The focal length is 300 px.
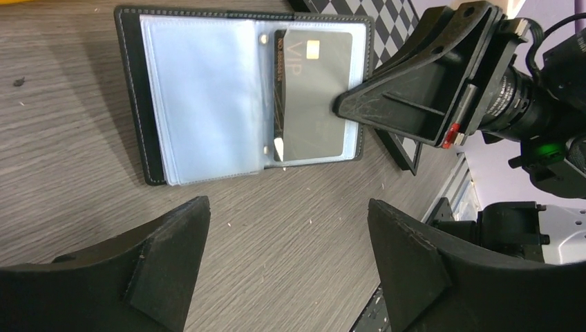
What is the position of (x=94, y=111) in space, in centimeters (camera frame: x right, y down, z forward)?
(-12.2, -3.4, 18.2)

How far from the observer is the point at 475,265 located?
0.209ft

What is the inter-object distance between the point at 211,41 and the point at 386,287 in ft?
0.495

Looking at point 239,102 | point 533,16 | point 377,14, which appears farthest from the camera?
point 533,16

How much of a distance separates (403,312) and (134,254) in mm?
89

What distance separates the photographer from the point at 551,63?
0.226 m

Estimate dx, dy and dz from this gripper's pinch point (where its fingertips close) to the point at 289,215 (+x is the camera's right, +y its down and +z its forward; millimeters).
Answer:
(0, 28, 134)

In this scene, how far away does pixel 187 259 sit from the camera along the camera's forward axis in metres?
0.119

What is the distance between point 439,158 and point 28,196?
0.614 metres

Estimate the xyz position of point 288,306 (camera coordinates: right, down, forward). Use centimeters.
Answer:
(-0.4, 12.4, 26.4)

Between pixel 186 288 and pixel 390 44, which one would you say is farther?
pixel 390 44

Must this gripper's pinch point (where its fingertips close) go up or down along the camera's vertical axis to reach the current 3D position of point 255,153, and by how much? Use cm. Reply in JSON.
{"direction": "up", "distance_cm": 2.7}

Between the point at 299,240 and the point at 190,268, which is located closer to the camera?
the point at 190,268

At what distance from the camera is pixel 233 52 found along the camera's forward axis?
6.72 inches

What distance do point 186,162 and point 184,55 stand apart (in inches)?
2.47

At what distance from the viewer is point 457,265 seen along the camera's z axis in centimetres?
6.9

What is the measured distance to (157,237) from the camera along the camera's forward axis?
93mm

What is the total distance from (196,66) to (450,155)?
62.1 centimetres

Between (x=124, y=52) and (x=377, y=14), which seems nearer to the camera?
(x=124, y=52)

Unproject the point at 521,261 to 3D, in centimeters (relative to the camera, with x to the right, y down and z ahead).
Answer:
(5.4, 2.2, 7.0)

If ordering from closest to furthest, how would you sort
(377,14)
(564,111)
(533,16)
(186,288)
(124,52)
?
(186,288) < (124,52) < (564,111) < (377,14) < (533,16)

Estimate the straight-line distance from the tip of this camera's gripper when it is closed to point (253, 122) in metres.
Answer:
0.067

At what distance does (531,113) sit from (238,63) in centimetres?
23.7

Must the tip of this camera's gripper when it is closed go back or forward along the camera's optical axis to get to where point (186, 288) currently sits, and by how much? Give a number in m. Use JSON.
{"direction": "back", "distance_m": 0.031}

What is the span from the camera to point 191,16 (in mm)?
158

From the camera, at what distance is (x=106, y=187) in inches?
7.09

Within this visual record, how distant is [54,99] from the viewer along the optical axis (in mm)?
169
